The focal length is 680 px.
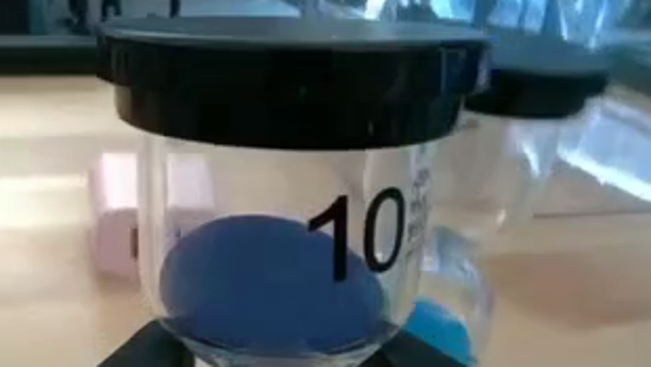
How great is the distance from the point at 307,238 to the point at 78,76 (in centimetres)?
38.0

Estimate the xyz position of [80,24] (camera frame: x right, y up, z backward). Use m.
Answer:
(-1.261, 0.827, -3.385)

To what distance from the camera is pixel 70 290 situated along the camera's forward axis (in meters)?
0.21

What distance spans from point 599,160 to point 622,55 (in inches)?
8.32

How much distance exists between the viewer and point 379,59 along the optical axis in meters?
0.07

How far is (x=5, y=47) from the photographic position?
39.7 cm

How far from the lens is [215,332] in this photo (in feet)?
0.26

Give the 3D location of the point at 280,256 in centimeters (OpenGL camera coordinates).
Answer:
(-0.5, -0.8, -7.7)

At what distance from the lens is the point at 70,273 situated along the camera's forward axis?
0.22 metres

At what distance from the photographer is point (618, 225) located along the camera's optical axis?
33.6 centimetres

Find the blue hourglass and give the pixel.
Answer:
[286, 254]

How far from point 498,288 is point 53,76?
0.29 meters

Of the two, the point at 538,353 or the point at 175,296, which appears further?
the point at 538,353

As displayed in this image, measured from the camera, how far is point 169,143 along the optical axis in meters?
0.07

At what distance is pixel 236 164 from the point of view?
7.3cm

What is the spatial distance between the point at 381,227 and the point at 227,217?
0.02 metres

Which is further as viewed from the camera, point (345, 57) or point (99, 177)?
point (99, 177)

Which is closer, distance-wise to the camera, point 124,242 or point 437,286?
point 437,286
